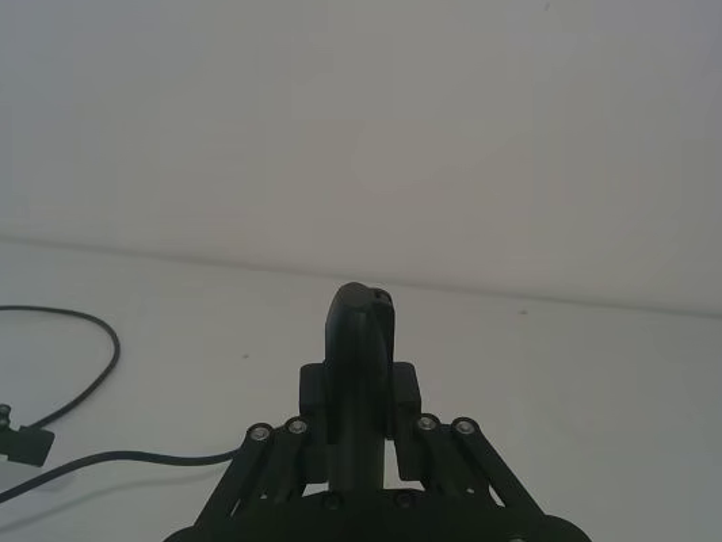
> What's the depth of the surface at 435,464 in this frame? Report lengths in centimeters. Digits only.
13.5
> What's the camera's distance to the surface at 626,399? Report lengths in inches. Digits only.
16.8
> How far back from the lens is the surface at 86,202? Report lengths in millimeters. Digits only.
617
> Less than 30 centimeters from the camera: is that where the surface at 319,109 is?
No.
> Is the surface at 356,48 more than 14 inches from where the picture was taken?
Yes.
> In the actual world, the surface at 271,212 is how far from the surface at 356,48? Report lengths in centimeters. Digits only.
19.5
